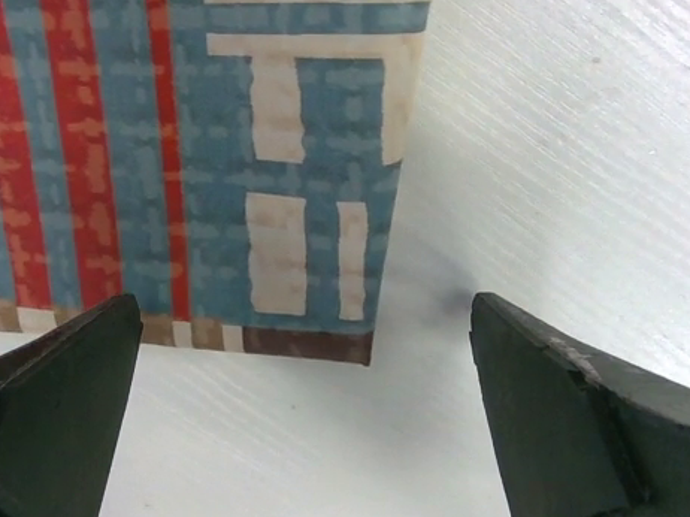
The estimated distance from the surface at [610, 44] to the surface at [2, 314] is 6.7 inches.
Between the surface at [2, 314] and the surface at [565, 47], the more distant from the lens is the surface at [2, 314].
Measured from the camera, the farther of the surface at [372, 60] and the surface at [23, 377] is the surface at [372, 60].
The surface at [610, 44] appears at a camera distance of 4.9 inches.
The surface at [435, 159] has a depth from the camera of 5.5 inches.
